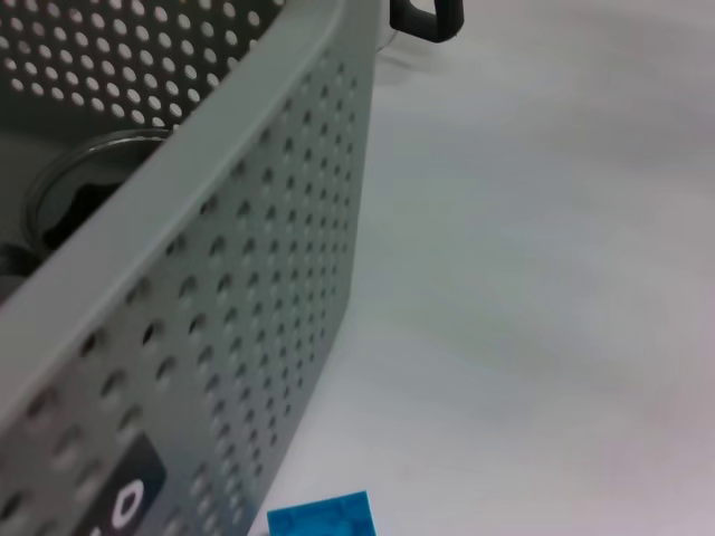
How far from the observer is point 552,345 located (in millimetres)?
272

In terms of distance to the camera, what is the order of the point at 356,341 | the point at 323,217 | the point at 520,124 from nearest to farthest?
the point at 323,217
the point at 356,341
the point at 520,124

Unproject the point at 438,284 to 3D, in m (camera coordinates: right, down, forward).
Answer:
(0.038, 0.005, 0.290)

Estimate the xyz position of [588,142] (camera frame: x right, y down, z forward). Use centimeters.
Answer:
(12.4, -6.8, 35.6)

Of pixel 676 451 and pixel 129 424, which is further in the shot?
pixel 676 451

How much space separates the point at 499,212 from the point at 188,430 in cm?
22.0

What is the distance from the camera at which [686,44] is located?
0.422 m

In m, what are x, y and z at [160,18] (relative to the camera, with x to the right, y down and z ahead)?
(-0.069, -0.093, 0.251)

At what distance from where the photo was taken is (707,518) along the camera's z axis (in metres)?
0.228

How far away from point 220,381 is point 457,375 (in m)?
0.138

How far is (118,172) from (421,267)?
0.425ft

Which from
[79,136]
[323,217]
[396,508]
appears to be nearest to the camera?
[323,217]

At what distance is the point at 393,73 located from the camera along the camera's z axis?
39.1 centimetres

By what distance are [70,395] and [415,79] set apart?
12.98 inches

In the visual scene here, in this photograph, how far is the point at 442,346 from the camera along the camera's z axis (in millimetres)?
269

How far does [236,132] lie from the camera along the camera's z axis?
3.85 inches

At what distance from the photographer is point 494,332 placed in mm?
275

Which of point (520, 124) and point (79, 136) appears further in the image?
point (520, 124)

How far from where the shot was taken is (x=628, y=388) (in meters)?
0.260

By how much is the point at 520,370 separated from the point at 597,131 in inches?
6.44

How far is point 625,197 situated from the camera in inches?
12.99

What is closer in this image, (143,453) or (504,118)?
(143,453)

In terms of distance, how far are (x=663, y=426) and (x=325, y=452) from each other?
0.405 ft
